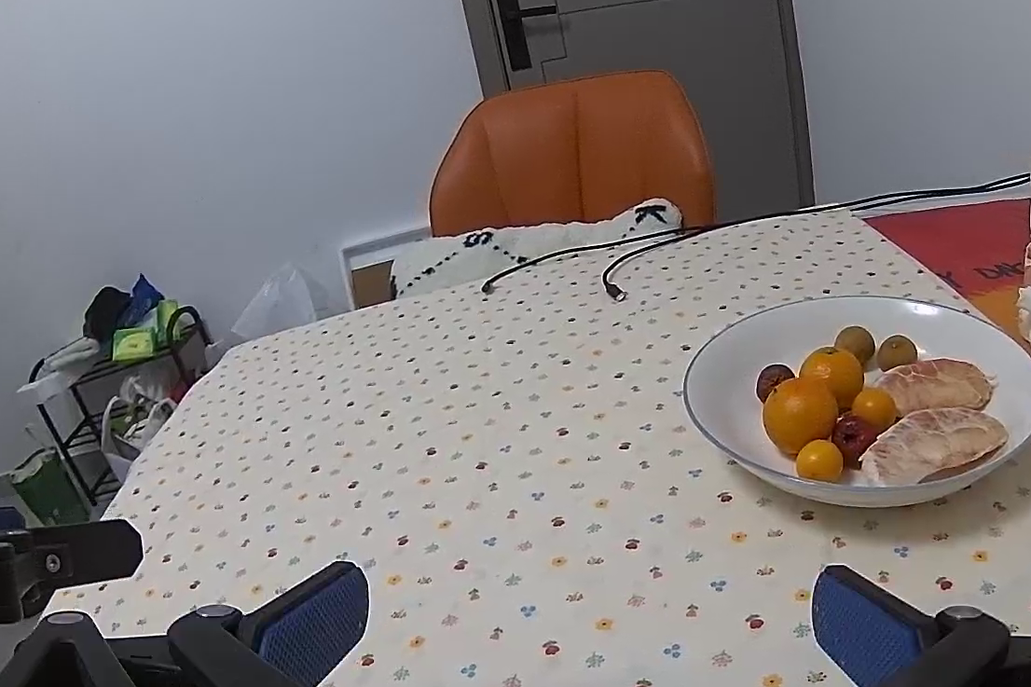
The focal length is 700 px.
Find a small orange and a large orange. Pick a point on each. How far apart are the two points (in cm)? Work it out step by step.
Small orange: at (838, 369), depth: about 38.6 cm
Large orange: at (802, 411), depth: about 35.5 cm
Gap in the image plane: about 4.0 cm
Depth gap = 38.6 - 35.5 = 3.1 cm
Distance = sqrt(gap in the image plane^2 + depth gap^2) = sqrt(4.0^2 + 3.1^2) = 5.1 cm
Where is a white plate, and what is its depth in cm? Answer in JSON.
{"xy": [724, 406], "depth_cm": 40.2}
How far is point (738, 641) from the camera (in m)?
0.281
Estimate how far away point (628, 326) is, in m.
0.559
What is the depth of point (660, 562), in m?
0.332
